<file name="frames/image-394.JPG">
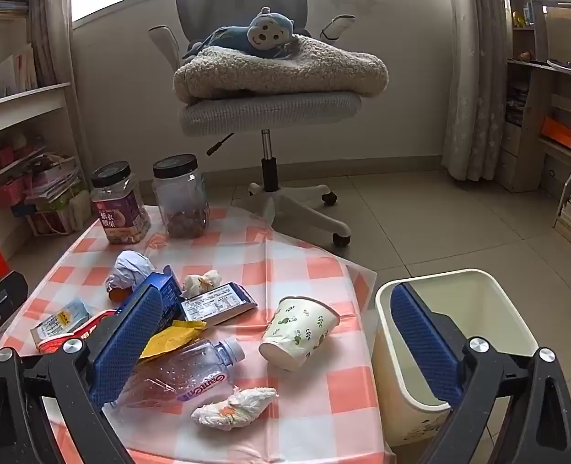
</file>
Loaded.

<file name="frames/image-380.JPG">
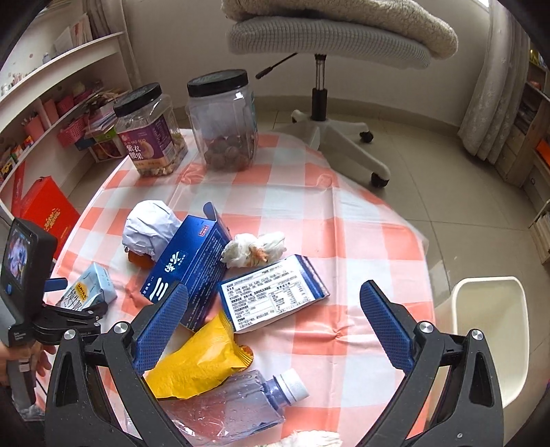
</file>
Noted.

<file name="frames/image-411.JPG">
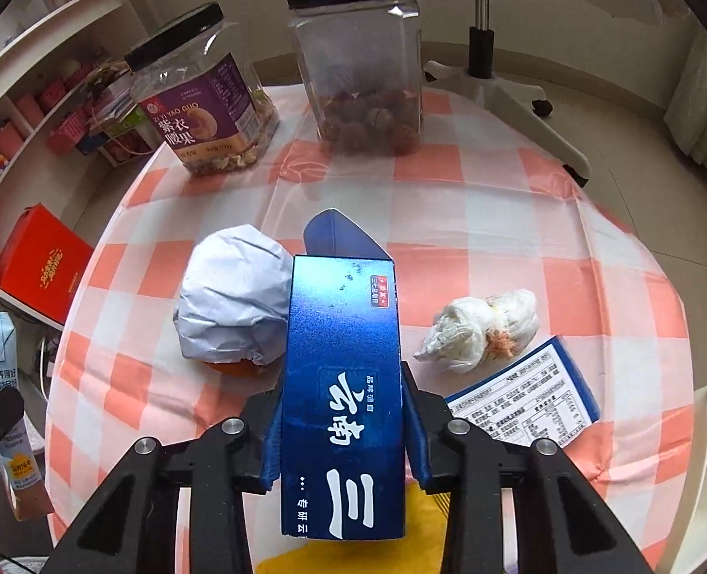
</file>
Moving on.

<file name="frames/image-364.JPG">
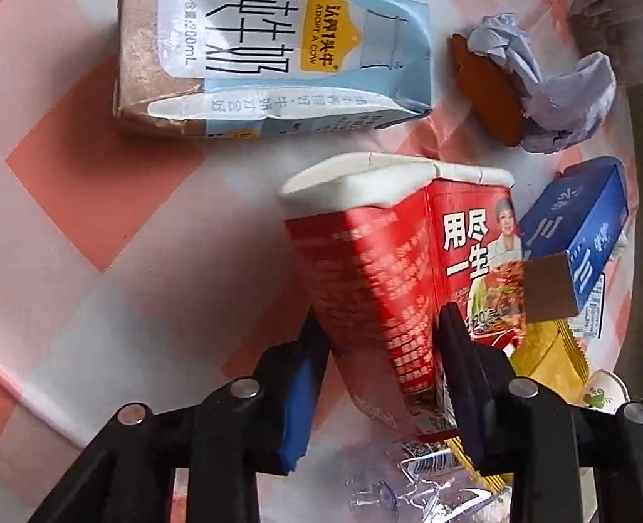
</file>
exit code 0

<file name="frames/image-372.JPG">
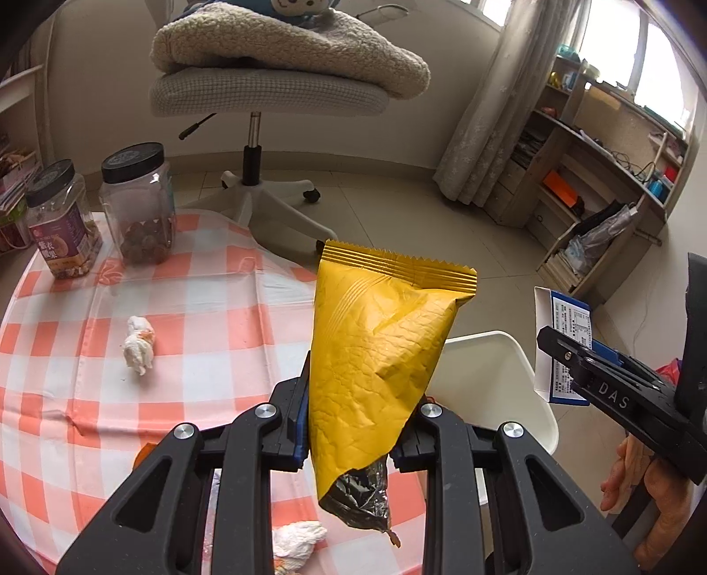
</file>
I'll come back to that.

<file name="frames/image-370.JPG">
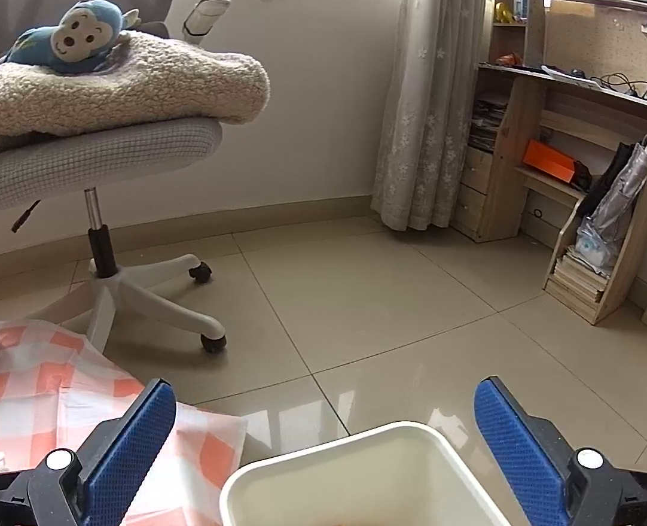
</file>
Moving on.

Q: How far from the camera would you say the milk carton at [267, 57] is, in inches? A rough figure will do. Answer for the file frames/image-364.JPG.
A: 5
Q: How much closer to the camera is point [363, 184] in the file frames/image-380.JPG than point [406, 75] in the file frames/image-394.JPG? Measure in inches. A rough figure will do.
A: 21
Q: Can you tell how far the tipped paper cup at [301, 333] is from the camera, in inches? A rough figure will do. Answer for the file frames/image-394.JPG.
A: 12
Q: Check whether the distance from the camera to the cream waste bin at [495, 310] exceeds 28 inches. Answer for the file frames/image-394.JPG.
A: no
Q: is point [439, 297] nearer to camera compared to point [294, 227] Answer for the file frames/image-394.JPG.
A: yes
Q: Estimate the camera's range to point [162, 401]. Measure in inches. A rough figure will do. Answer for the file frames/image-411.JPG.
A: 7
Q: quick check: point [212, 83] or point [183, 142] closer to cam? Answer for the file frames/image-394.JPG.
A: point [212, 83]
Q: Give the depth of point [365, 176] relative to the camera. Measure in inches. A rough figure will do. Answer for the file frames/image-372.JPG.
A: 51
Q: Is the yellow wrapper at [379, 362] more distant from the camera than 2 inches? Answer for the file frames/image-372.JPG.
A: yes
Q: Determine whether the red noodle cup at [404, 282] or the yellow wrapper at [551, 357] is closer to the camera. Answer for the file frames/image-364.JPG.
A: red noodle cup
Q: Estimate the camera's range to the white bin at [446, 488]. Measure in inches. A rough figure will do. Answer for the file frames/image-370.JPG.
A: 12
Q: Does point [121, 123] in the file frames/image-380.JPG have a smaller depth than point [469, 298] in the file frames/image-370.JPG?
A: yes
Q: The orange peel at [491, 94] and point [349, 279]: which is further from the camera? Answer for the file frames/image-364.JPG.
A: orange peel at [491, 94]
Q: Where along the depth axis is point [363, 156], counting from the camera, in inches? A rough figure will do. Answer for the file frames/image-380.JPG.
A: 25
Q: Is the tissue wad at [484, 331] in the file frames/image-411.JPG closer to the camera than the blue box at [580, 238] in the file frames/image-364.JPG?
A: yes
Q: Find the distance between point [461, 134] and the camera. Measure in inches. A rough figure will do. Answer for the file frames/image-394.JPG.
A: 44
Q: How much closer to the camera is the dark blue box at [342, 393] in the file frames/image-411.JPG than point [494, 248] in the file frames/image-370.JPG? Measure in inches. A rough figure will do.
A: 51
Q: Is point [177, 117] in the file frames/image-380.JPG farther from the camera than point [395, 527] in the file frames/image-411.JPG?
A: yes
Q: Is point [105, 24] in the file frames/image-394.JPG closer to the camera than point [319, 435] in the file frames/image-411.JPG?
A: no
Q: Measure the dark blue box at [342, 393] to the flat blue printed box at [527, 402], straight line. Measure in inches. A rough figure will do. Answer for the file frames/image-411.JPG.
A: 4
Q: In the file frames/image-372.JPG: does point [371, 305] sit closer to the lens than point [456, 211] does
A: yes
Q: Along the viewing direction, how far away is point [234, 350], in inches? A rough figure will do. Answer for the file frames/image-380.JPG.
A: 6
